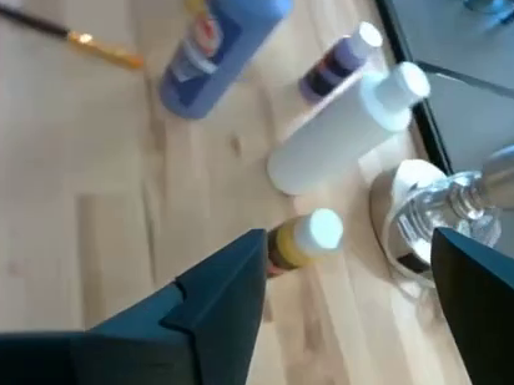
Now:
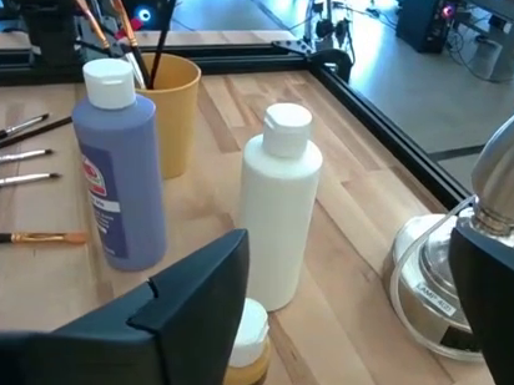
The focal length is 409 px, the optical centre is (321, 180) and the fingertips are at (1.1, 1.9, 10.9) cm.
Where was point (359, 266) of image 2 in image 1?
[356, 175]
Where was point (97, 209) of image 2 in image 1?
[187, 59]
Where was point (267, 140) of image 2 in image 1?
[386, 88]
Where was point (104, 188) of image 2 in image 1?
[213, 50]
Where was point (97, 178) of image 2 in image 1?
[212, 41]
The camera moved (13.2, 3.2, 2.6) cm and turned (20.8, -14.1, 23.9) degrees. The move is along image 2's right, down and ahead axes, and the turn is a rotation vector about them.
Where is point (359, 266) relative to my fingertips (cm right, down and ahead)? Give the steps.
In image 1: (356, 175)
Lens distortion: small
Corrected for the turn = (356, 175) rotated by (-20.8, 14.1, -23.9) degrees = (492, 291)
Shift in x = 492 - 359 = 133 px
Pixels from centre = 492 - 321 = 171 px
Depth = (focal length * move right - pixels from centre * move ahead) / shift = (409 * 13.2 - 171 * 2.6) / 133 = (5398.8 - 444.6) / 133 = 4954.2 / 133 = 37.2 cm
Right of the camera = (x - centre x) * depth / focal length = (359 - 321) * 37.2 / 409 = 3.5 cm
Down from the camera = (y - centre y) * depth / focal length = (266 - 180) * 37.2 / 409 = 7.8 cm
Offset = (right, down, depth) - fingertips = (3.5, 7.8, 37.2) - (1.1, 1.9, 10.9) = (2.4, 5.9, 26.3) cm
Would the fingertips close on that exact spot? no
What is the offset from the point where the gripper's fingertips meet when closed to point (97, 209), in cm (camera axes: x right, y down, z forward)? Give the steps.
In image 1: (187, 59)
Lens distortion: small
Corrected for the turn = (187, 59) rotated by (-20.8, 14.1, -23.9) degrees = (287, 249)
Shift in x = 287 - 97 = 190 px
Pixels from centre = 287 - 321 = -34 px
Depth = (focal length * move right - pixels from centre * move ahead) / shift = (409 * 13.2 - (-34) * 2.6) / 190 = (5398.8 - (-88.4)) / 190 = 5487.2 / 190 = 28.9 cm
Right of the camera: about -16.0 cm
Down from the camera: about 2.1 cm
Offset = (right, down, depth) - fingertips = (-16.0, 2.1, 28.9) - (1.1, 1.9, 10.9) = (-17.1, 0.2, 18.0) cm
Would the fingertips close on that exact spot? no
